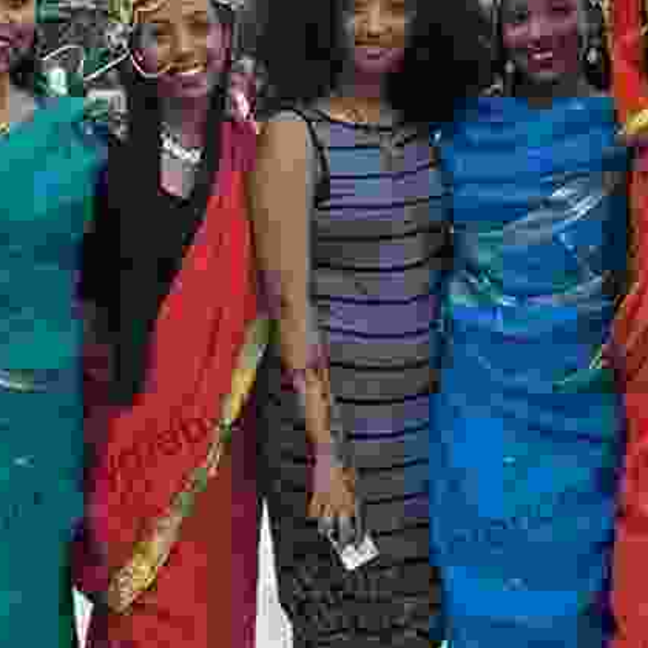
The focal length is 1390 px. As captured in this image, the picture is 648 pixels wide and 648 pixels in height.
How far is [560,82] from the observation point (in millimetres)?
2630

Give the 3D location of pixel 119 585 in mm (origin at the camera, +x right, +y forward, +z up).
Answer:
(-384, 2628, -491)

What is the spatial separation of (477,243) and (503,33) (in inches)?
16.6

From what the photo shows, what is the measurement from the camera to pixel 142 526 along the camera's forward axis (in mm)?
2618

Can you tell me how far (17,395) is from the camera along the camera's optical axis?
2465 millimetres

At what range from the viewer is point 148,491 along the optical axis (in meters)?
2.61

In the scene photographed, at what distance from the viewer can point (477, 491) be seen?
255 centimetres

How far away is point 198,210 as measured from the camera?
2594 mm

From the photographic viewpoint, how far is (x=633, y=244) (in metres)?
2.45

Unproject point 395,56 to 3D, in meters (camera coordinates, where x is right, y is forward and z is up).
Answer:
(0.14, 2.68, 0.52)

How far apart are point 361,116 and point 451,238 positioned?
30 cm

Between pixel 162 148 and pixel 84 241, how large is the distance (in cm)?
23

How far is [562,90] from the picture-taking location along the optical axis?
2642 millimetres

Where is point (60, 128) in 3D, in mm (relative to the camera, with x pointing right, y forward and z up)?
(-478, 2528, 355)

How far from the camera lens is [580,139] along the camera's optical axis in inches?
97.6

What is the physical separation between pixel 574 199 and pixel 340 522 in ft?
2.44

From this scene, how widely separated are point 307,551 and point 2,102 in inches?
41.2

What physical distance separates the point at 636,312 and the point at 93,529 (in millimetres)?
1092
